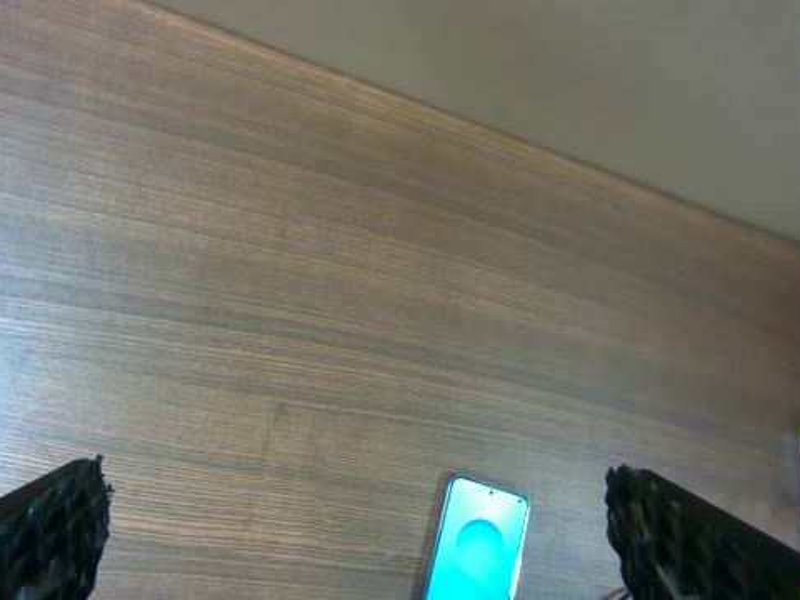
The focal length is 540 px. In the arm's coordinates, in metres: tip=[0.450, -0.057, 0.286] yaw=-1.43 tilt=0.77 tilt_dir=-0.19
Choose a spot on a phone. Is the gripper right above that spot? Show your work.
Phone: pixel (474, 572)
Going straight down, the gripper lands at: (233, 457)
Offset right in the picture ≈ 0.180 m
Offset up in the picture ≈ -0.081 m
Picture right, in the arm's axes = (cos(yaw), sin(yaw)) = (cos(-1.43), sin(-1.43)) = (0.140, -0.990)
Picture up, in the arm's axes = (-sin(yaw), cos(yaw)) = (0.990, 0.140)
Move = offset right * picture right + offset up * picture up = 0.180 * (0.140, -0.990) + (-0.081) * (0.990, 0.140) = (-0.055, -0.190) m
New position = tip + move = (0.450, -0.057) + (-0.055, -0.190) = (0.395, -0.247) m
Length of the move = sqrt((-0.055)^2 + (-0.190)^2) = 0.198 m
Lined up (within 0.02 m)? 0.198 >= 0.02, so no
